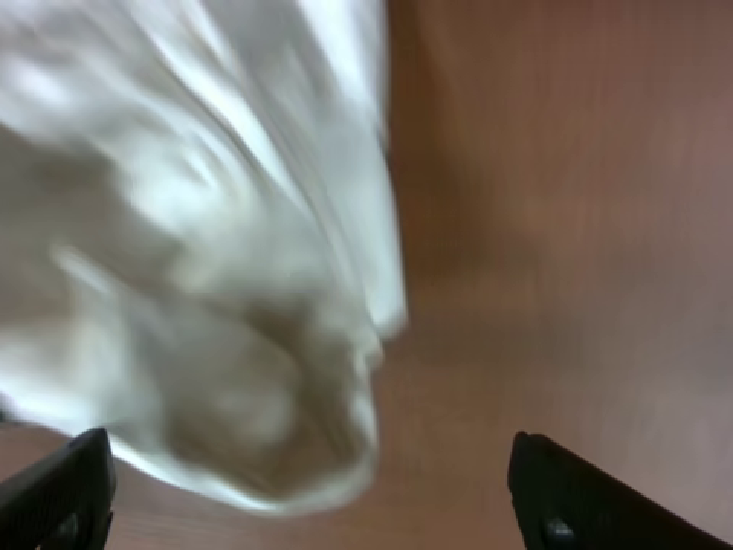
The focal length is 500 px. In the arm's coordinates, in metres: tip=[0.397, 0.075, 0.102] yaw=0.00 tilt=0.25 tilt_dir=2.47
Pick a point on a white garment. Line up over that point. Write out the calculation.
White garment: at (115, 193)
Where the gripper would land: (376, 290)
Gap right in the picture ≈ -0.112 m
Gap up in the picture ≈ 0.035 m
Picture right, in the arm's axes = (cos(yaw), sin(yaw)) = (cos(0.00), sin(0.00)) = (1.000, 0.000)
Picture up, in the arm's axes = (-sin(yaw), cos(yaw)) = (0.000, 1.000)
Move = gap right × picture right + gap up × picture up = -0.112 × (1.000, 0.000) + 0.035 × (0.000, 1.000) = (-0.112, 0.035) m
New position = tip + move = (0.397, 0.075) + (-0.112, 0.035) = (0.285, 0.110) m
Length of the move = √((-0.112)² + 0.035²) = 0.117 m
Lined up before the move (within 0.02 m)? 0.117 ≥ 0.02, so no
